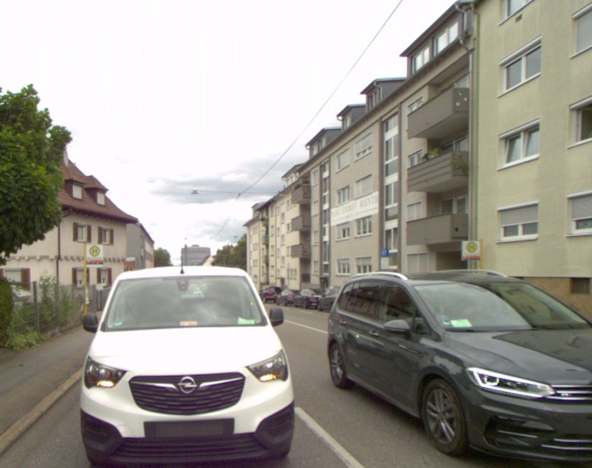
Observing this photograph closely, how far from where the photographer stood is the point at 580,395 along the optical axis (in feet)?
13.1

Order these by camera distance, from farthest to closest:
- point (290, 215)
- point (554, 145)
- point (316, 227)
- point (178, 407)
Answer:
point (290, 215) → point (316, 227) → point (554, 145) → point (178, 407)

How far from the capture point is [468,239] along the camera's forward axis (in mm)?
23508

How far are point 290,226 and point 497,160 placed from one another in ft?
116

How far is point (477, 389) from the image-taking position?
4148 millimetres

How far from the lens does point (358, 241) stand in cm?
3648

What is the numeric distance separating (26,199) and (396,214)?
26373 mm

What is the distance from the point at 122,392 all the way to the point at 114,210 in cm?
3348

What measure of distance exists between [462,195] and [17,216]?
2142 cm

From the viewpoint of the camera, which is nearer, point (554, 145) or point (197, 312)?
point (197, 312)

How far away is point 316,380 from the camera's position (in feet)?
27.6

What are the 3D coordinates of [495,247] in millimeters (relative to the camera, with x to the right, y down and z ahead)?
(7726, 696, 22002)

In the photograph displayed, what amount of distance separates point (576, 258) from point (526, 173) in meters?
3.98

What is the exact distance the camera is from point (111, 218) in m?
32.7

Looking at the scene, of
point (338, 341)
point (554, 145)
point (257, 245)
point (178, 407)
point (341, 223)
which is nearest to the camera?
point (178, 407)

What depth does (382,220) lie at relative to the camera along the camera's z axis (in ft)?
107

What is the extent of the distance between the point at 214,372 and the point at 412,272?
26257 millimetres

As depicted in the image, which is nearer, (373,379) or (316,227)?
(373,379)

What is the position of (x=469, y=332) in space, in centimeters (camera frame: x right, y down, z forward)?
(191, 117, 605)

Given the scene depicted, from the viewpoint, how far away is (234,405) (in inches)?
133

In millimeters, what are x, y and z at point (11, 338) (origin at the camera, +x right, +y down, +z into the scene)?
(-6379, 2297, 9613)

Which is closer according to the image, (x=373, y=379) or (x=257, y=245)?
(x=373, y=379)

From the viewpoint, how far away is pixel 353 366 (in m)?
6.37
